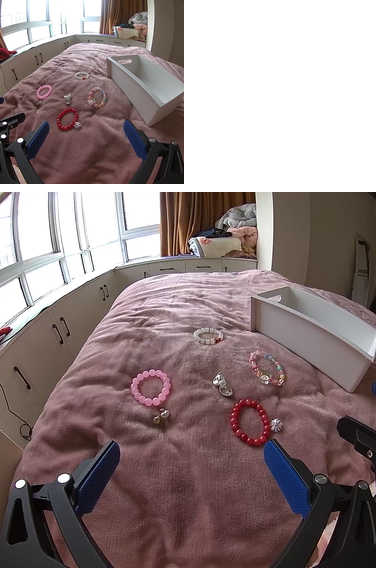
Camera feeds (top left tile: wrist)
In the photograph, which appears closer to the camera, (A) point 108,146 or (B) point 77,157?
(B) point 77,157

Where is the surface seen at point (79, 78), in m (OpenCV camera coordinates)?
(-0.055, -0.059, 0.394)

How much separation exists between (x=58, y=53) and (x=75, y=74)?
1.14 metres

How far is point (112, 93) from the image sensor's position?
31.9cm

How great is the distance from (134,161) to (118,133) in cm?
8.6

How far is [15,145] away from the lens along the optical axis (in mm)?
47

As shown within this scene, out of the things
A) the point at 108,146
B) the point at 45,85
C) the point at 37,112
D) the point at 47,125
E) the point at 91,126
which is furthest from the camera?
the point at 45,85

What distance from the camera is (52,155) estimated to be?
0.16 metres

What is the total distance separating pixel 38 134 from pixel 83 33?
2.12m

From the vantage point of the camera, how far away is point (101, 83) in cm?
36.4

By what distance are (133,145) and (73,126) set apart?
0.18 m

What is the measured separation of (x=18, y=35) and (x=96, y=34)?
1.55m

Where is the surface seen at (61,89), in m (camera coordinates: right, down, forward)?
(-0.115, -0.010, 0.337)

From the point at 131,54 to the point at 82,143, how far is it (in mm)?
685

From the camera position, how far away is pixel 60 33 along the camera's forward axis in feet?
6.86

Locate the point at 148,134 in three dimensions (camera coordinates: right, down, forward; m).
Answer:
(0.151, 0.110, 0.190)

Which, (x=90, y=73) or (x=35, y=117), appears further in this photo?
(x=90, y=73)

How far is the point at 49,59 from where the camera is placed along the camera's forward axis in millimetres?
1157

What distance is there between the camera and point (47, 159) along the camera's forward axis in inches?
6.03

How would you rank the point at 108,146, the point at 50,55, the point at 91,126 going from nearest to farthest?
the point at 108,146 → the point at 91,126 → the point at 50,55

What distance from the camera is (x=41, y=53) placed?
97.2cm

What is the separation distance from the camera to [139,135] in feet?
0.24
